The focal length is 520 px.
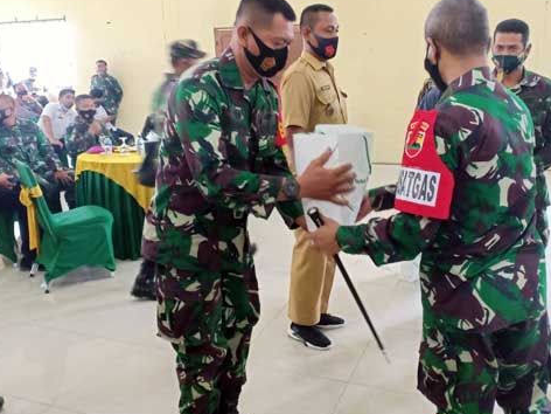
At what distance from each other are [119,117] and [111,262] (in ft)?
20.2

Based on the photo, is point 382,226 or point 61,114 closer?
point 382,226

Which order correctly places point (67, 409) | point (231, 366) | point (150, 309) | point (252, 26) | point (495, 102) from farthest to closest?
point (150, 309) → point (67, 409) → point (231, 366) → point (252, 26) → point (495, 102)

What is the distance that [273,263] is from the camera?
4.01 m

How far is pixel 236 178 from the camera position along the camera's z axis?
144 centimetres

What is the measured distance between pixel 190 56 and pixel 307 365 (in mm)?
1974

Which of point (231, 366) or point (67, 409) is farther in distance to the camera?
point (67, 409)

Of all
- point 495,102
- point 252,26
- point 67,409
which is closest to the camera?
point 495,102

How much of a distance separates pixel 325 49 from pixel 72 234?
2195 millimetres

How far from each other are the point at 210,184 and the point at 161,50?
7.96 meters

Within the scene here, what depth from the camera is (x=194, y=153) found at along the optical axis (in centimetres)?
146

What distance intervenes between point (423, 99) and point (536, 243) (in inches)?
66.1

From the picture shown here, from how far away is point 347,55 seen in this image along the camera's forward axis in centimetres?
766

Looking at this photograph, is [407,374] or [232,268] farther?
[407,374]

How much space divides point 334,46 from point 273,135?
1.07 m

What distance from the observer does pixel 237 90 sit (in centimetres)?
157

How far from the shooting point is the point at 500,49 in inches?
90.8

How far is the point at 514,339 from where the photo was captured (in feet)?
4.38

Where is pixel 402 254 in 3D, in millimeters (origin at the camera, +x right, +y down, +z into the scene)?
(314, 117, 1272)

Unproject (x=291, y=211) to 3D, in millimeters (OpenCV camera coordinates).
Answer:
(56, 14, 1815)

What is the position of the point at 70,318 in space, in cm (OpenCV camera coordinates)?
(-122, 66, 320)

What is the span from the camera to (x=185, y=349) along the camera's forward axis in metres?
1.72

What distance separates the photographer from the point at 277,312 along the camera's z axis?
3134 mm
